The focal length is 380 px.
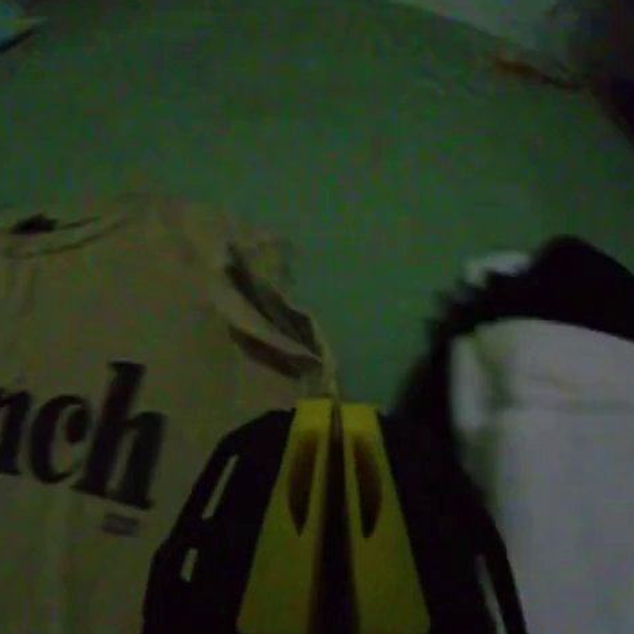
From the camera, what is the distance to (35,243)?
0.39 meters

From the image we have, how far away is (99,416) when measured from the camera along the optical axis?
0.932 feet

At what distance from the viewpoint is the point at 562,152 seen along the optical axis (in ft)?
2.03

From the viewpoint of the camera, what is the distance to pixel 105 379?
302 mm

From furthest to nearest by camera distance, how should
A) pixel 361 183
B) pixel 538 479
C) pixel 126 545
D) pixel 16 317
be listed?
pixel 361 183, pixel 16 317, pixel 126 545, pixel 538 479

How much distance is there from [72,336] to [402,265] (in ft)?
1.08

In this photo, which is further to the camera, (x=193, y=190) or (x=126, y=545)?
(x=193, y=190)

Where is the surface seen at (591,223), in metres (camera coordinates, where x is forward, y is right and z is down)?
(0.504, 0.412, -0.169)

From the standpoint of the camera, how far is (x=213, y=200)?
1.407 ft

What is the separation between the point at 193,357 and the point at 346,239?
0.654ft

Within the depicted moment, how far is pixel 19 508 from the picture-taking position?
23.9 centimetres

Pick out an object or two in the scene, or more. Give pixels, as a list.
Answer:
- white folded garment (615, 530)

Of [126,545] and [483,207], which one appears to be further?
[483,207]

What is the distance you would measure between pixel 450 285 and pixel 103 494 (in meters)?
0.37

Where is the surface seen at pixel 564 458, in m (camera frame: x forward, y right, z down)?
(0.136, 0.108, 0.056)

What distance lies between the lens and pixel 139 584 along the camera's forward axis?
214mm

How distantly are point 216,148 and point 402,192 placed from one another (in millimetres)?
245

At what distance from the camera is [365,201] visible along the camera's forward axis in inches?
17.73
